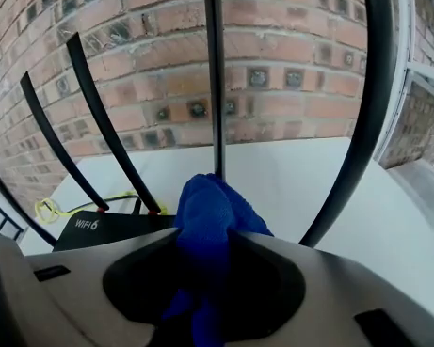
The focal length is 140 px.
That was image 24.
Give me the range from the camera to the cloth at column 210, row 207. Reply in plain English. In this image, the depth of the cloth at column 210, row 207 is roughly 0.109 meters.
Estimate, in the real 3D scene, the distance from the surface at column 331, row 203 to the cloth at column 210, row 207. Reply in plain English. The vector from the surface at column 331, row 203 to the cloth at column 210, row 207 has a length of 0.080 meters.
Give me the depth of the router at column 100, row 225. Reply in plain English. The router at column 100, row 225 lies at roughly 0.144 meters from the camera.
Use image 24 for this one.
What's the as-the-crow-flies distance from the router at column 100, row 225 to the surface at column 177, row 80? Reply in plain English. Taking depth into account, the router at column 100, row 225 and the surface at column 177, row 80 are 0.278 meters apart.
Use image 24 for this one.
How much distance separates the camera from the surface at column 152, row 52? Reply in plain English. The depth of the surface at column 152, row 52 is 0.195 meters.
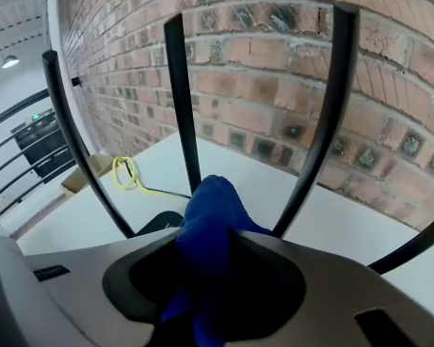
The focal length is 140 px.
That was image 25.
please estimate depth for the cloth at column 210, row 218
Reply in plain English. In this image, the depth of the cloth at column 210, row 218 is roughly 0.098 meters.
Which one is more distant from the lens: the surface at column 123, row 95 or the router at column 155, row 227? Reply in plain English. Between the surface at column 123, row 95 and the router at column 155, row 227, the greater distance from the camera belongs to the surface at column 123, row 95.
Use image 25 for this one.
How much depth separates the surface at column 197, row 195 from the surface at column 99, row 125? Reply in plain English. The surface at column 99, row 125 is farther from the camera than the surface at column 197, row 195 by 0.912 meters.
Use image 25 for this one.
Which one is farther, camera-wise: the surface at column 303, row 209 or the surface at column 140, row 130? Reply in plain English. Comparing the surface at column 140, row 130 and the surface at column 303, row 209, the more distant object is the surface at column 140, row 130.
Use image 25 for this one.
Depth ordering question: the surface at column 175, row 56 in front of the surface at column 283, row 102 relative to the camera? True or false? True
